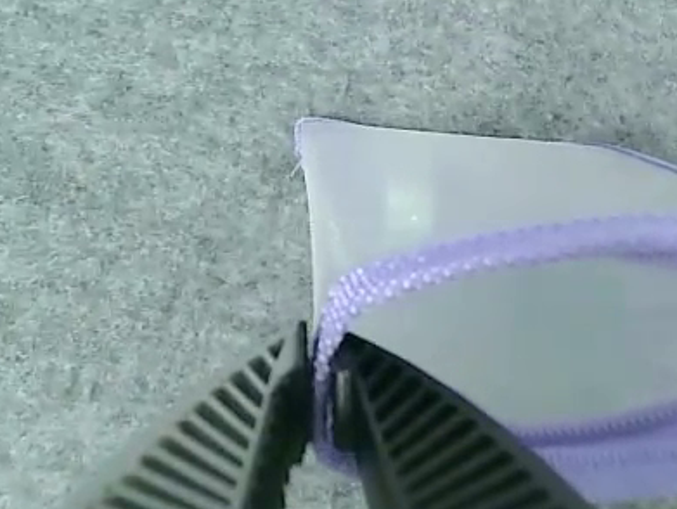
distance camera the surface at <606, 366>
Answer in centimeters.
27.0 centimeters
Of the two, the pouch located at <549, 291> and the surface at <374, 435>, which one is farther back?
The pouch located at <549, 291>
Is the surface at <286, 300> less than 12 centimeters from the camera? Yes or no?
No
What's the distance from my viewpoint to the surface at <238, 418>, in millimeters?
108 millimeters
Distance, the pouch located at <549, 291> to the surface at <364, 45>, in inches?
4.5 inches
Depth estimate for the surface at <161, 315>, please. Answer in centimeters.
28.3 centimeters
